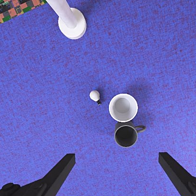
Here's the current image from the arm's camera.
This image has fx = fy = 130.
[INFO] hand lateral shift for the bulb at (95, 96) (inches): 2.9 to the left
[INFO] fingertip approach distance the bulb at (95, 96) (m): 0.340
